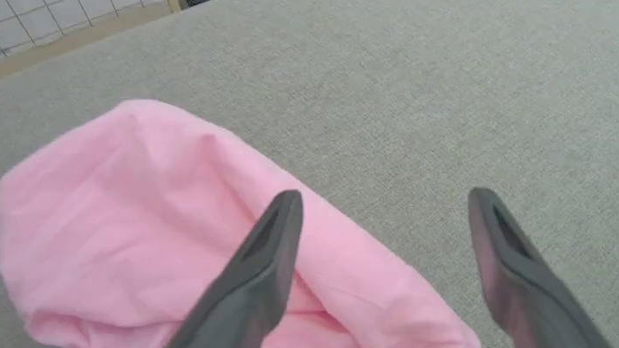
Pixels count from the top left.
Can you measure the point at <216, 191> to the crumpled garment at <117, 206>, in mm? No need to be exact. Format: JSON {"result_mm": 45}
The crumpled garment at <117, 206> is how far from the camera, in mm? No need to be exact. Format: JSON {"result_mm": 202}
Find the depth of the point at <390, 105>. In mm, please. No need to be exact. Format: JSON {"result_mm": 309}
